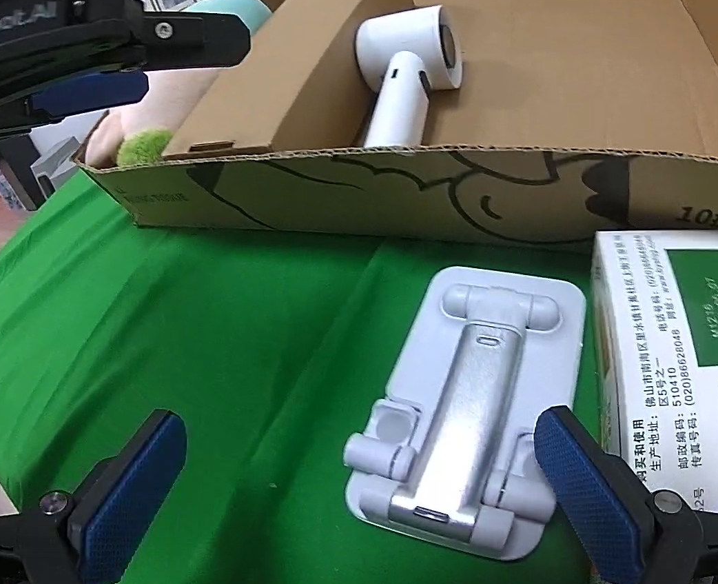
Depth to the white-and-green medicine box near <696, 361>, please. 9.8 centimeters.
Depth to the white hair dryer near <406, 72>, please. 22.2 centimeters.
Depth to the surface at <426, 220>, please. 19.3 centimeters.
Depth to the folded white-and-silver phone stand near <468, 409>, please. 12.8 centimeters.
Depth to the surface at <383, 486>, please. 12.1 centimeters.
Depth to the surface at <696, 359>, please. 9.8 centimeters.
